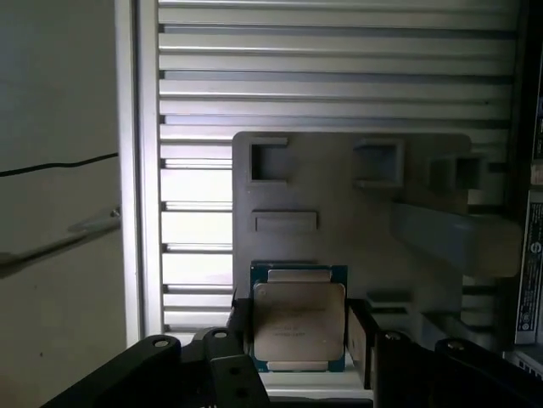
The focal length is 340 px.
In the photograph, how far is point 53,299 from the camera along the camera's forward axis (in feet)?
3.795

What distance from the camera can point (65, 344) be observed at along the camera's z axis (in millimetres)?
1181

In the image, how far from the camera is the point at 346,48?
0.299m

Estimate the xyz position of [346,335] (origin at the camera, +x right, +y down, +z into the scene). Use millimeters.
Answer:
(35, 60, 159)

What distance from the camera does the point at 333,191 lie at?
0.305 m

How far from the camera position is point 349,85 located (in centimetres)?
30.2

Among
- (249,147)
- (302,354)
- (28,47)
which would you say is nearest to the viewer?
(302,354)

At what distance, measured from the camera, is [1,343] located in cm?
117.7

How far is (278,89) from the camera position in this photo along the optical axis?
0.302 meters

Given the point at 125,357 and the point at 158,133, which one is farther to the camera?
the point at 158,133

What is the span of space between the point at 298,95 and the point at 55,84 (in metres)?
1.109

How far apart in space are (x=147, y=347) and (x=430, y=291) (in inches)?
11.43

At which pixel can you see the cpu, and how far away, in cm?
(299,327), 15.6 cm

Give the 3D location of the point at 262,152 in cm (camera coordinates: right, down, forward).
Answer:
(-0.9, -5.0, 30.1)

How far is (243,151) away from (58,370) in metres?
1.327

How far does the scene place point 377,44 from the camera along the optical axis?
0.299 m

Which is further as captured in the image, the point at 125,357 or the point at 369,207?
the point at 369,207
